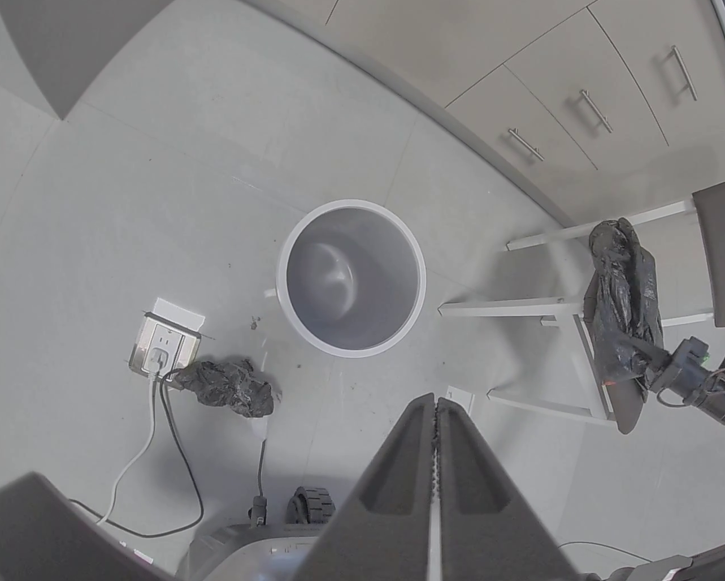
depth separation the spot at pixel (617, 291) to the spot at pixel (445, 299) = 42.6 cm.
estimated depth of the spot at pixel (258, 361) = 59.4 cm.
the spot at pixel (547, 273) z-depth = 100.5 cm.
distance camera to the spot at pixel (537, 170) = 75.5 cm.
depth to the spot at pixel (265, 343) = 60.2 cm.
